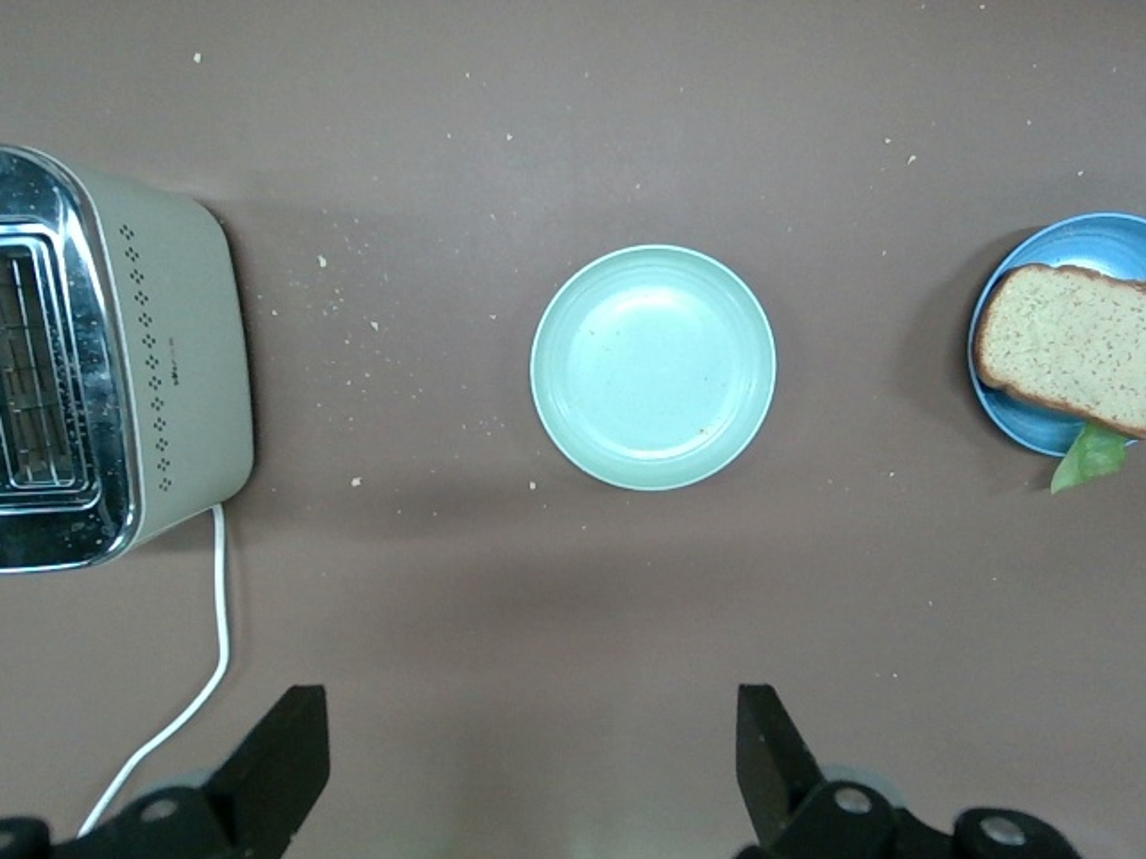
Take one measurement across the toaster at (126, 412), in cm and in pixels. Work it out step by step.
Physical size ≈ 23.5 cm
Edges: (126, 179), (126, 550)
Size in pixels = 550 - 179 = 371 px
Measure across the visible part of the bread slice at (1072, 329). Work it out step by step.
Physical size ≈ 10.9 cm
Edges: (1054, 409), (1086, 269)
Size in pixels = sqrt((1086 - 1054)^2 + (409 - 269)^2) = 144 px
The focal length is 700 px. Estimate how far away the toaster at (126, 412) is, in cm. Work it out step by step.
Depth = focal length * physical size / size in pixels = 700 * 23.5 / 371 = 44.3 cm
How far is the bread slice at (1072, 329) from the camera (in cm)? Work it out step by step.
Depth = focal length * physical size / size in pixels = 700 * 10.9 / 144 = 53.0 cm
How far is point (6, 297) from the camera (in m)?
0.395
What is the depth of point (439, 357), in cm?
57.7
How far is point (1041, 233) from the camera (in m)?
0.544
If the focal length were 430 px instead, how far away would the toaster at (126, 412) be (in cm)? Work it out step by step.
Depth = focal length * physical size / size in pixels = 430 * 23.5 / 371 = 27.2 cm
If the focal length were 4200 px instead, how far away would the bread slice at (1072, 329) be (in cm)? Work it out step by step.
Depth = focal length * physical size / size in pixels = 4200 * 10.9 / 144 = 317.9 cm
